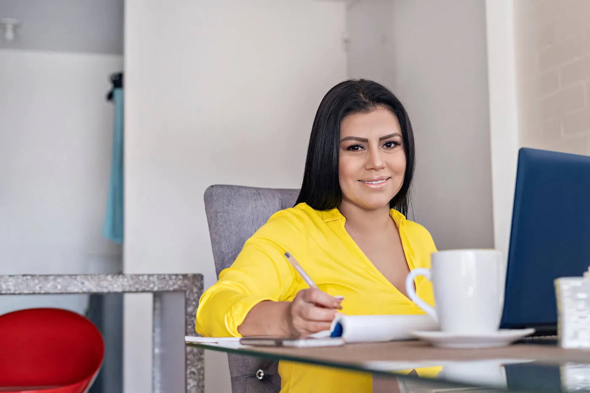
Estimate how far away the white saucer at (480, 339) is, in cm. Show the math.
Endpoints: (412, 335), (535, 332)
Physical size ≈ 13.5 cm
Size in pixels = √((535 - 412)² + (335 - 332)²) = 123 px
Focal length ≈ 640 px
Depth = focal length · physical size / size in pixels = 640 · 13.5 / 123 = 70.2 cm
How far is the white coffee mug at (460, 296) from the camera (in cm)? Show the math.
Endpoints: (405, 289), (504, 289)
Physical size ≈ 11.2 cm
Size in pixels = 504 - 405 = 99 px
Depth = focal length · physical size / size in pixels = 640 · 11.2 / 99 = 72.4 cm
